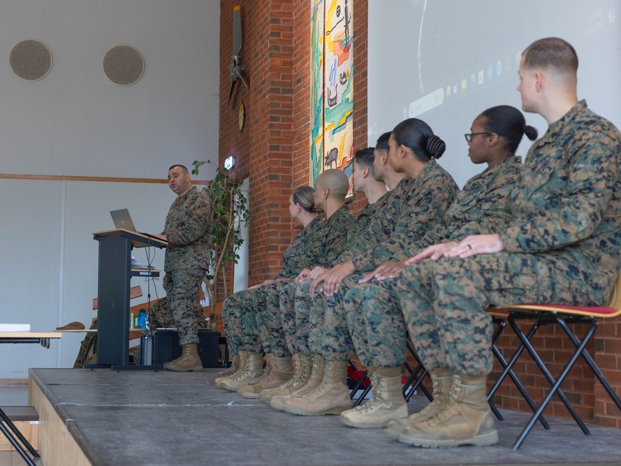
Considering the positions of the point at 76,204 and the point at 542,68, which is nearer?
the point at 542,68

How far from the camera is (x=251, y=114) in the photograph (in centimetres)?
798

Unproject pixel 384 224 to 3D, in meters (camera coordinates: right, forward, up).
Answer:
(0.31, 3.26, 0.04)

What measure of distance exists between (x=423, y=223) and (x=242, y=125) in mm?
6063

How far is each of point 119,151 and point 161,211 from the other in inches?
35.8

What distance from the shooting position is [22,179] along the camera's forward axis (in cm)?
937

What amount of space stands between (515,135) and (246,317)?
6.24 feet

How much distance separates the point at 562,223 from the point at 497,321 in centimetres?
102

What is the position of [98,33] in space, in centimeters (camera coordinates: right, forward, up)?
(-265, 964, 250)

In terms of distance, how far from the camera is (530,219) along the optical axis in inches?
87.0

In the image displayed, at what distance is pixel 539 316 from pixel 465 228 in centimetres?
46

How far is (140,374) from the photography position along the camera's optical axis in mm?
5071

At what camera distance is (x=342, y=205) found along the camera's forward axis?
3.99m

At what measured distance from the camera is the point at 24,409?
458cm

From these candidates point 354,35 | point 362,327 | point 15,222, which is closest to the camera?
point 362,327

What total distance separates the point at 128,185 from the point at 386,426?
770 centimetres

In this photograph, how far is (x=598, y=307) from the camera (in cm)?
218

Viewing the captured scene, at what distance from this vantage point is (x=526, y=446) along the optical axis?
7.19 ft

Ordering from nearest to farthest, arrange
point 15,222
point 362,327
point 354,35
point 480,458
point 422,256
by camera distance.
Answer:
point 480,458, point 422,256, point 362,327, point 354,35, point 15,222

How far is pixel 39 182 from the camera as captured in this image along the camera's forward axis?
9.42 metres

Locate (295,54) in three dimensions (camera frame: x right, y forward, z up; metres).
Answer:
(-0.14, 7.39, 1.70)

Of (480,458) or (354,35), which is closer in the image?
(480,458)

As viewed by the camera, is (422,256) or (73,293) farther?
(73,293)
